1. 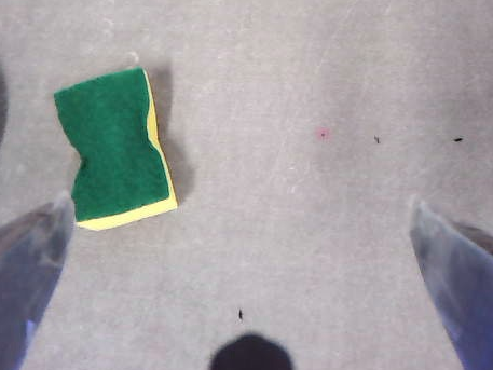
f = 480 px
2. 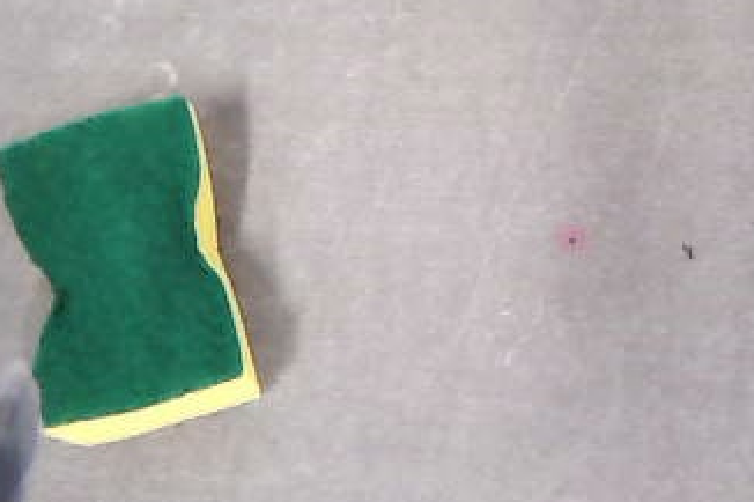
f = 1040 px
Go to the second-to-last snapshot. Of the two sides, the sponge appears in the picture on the left.
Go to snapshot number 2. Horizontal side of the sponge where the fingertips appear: right
